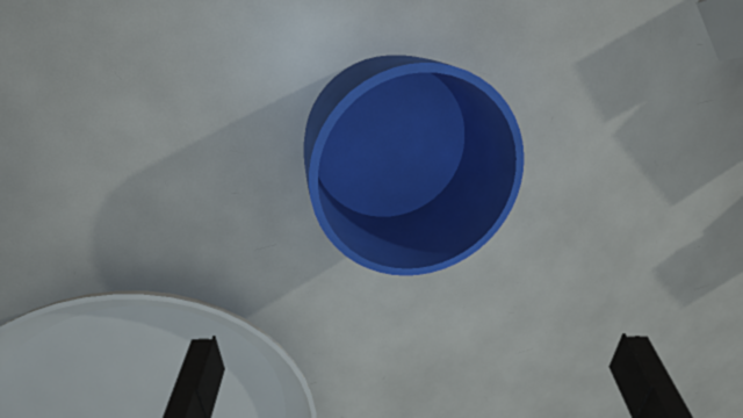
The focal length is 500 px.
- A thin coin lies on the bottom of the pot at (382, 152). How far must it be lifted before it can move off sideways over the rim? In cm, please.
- 6.5 centimeters.
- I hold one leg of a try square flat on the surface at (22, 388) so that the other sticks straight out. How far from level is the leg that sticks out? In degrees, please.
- 90 deg.
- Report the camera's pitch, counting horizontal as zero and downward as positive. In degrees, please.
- 65 deg.
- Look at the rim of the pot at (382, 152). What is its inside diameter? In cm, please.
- 10.0 centimeters.
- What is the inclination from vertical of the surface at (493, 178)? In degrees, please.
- 1 deg.
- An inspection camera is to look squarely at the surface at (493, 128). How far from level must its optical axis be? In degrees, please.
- 1 deg.
